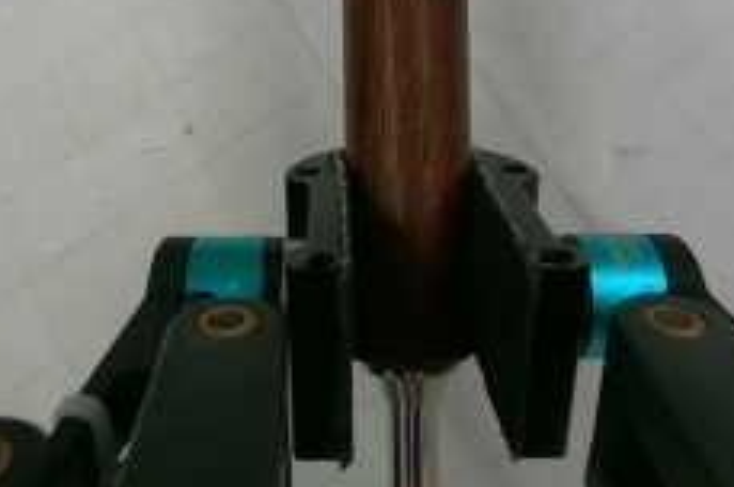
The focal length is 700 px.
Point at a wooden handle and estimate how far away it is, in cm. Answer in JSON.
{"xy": [405, 65], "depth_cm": 9.2}
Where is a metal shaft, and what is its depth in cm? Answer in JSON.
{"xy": [411, 386], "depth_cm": 9.2}
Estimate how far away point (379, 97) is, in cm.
9.3
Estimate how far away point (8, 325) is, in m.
0.151
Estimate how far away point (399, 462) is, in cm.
9.4
